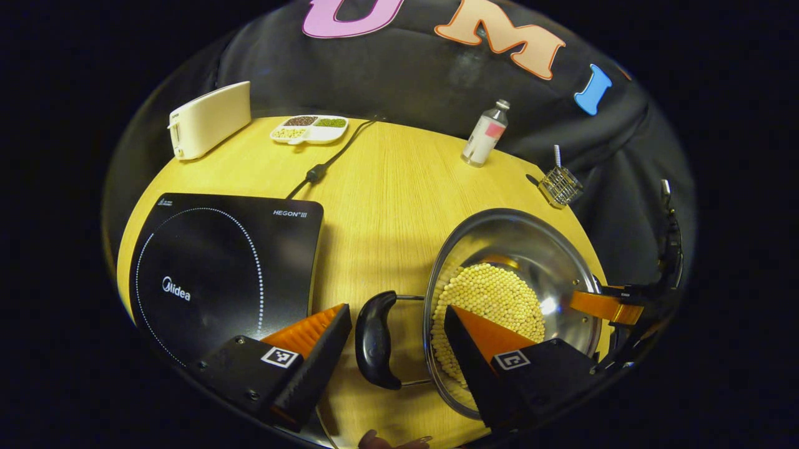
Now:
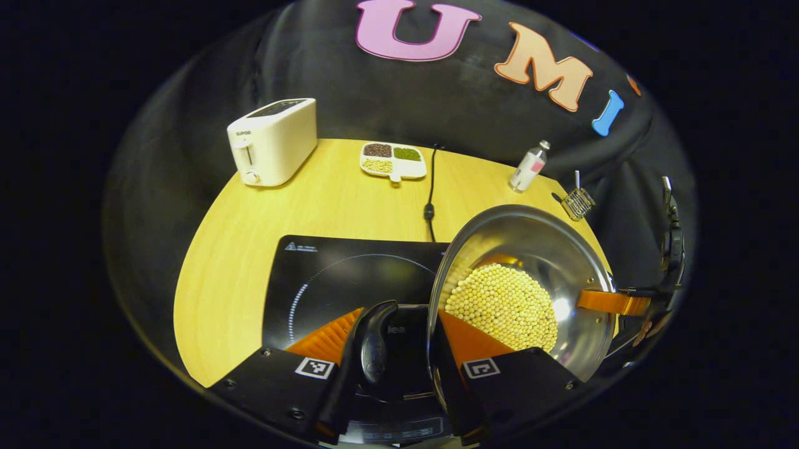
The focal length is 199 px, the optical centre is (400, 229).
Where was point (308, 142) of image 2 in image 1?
[235, 120]
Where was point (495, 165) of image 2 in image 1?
[448, 138]
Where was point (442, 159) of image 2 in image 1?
[377, 129]
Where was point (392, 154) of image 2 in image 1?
[312, 123]
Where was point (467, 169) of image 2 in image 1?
[404, 139]
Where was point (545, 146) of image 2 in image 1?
[504, 105]
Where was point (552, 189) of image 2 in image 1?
[527, 171]
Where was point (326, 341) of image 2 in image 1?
on the gripper
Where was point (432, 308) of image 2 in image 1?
on the gripper
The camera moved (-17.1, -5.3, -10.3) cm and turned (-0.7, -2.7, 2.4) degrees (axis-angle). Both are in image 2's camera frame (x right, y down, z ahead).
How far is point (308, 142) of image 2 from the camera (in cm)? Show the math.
Match in image 1: (235, 120)
Lens distortion: too large to triangulate
Depth by eye ≈ 39.8 cm
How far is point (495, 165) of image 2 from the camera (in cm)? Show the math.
Match in image 1: (448, 138)
Lens distortion: too large to triangulate
Depth by eye ≈ 58.8 cm
